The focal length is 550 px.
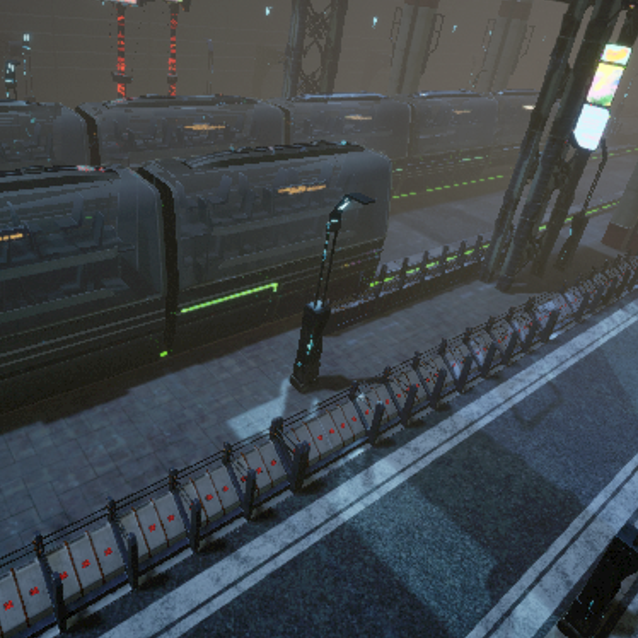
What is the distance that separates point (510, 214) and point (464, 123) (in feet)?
50.8

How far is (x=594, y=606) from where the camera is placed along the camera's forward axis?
9935 millimetres

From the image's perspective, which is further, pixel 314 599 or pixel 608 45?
pixel 608 45

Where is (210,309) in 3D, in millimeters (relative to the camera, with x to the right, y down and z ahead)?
(-2990, -315, 14813)

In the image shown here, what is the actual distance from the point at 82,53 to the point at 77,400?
87.7 feet

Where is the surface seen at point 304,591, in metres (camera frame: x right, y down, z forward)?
(-0.30, 4.78, 10.29)

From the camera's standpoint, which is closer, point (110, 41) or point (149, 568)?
point (149, 568)

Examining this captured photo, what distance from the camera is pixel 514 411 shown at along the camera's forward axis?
15.5 meters

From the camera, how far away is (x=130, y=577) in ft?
31.4

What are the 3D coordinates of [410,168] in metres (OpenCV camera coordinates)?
(4.85, -8.22, 28.98)

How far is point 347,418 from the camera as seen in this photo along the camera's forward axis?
13315 millimetres

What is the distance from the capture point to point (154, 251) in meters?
13.1

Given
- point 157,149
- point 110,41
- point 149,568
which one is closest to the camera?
point 149,568

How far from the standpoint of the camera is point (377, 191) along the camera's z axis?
59.7 feet

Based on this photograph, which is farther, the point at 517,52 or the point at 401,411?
the point at 517,52

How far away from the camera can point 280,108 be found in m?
22.5

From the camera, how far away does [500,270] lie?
23.2 meters

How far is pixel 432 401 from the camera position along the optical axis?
1490cm

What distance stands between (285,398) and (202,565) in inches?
193

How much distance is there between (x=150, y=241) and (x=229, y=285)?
2619 mm

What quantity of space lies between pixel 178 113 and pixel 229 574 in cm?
1707

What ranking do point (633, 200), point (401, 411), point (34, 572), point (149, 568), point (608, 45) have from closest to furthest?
1. point (34, 572)
2. point (149, 568)
3. point (401, 411)
4. point (608, 45)
5. point (633, 200)

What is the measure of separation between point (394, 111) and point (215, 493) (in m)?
22.8
